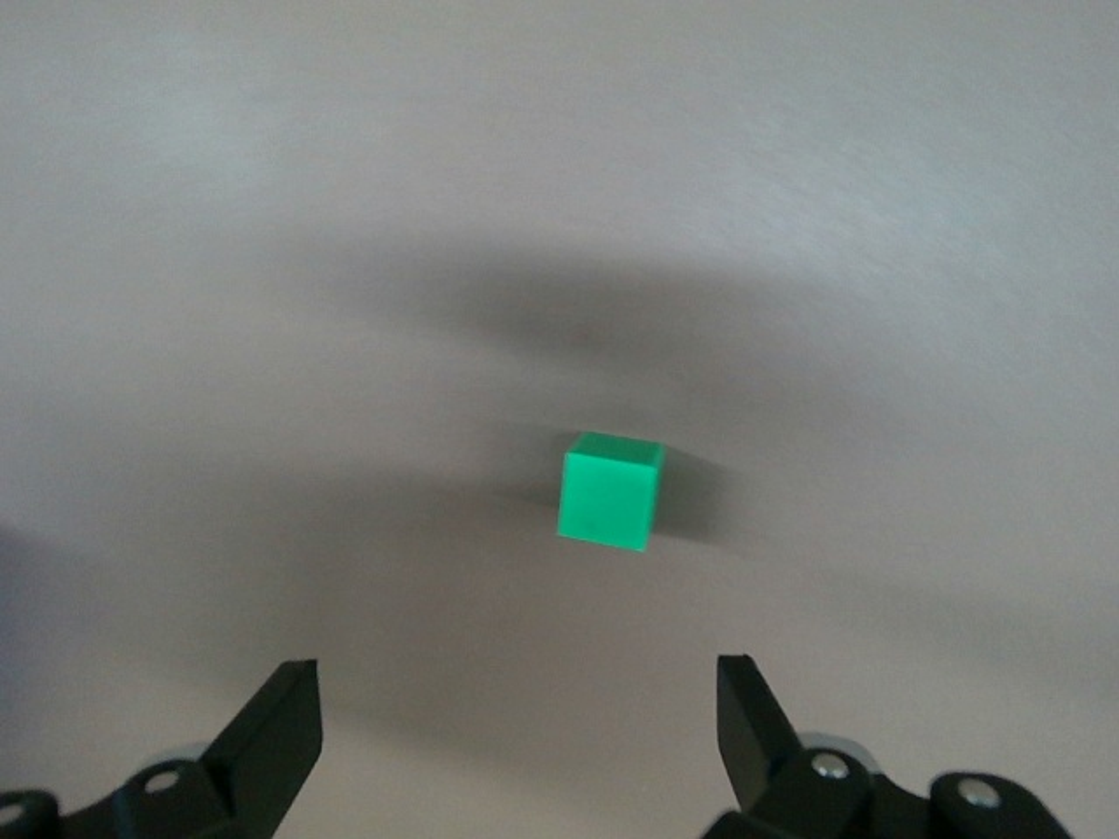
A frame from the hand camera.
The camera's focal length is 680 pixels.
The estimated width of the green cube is 3.6 centimeters.
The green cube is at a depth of 25.8 centimeters.
